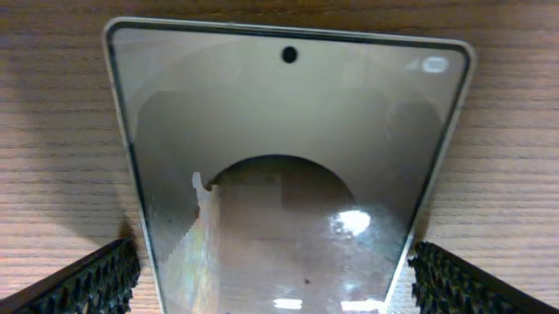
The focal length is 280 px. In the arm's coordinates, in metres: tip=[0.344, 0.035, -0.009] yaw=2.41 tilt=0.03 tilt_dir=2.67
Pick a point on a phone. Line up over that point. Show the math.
Phone: pixel (288, 157)
Going straight down, the gripper lands at: (278, 257)
Error right in the picture ≈ 0.003 m
Error up in the picture ≈ 0.037 m
Picture right, in the arm's axes = (cos(yaw), sin(yaw)) = (cos(2.41), sin(2.41)) = (-0.744, 0.668)
Picture up, in the arm's axes = (-sin(yaw), cos(yaw)) = (-0.668, -0.744)
Move = error right · picture right + error up · picture up = 0.003 · (-0.744, 0.668) + 0.037 · (-0.668, -0.744) = (-0.027, -0.026) m
Goal = tip + move = (0.344, 0.035) + (-0.027, -0.026) = (0.317, 0.009) m
Length of the move = √((-0.027)² + (-0.026)²) = 0.037 m
Lined up before the move (within 0.02 m)? 0.037 ≥ 0.02, so no
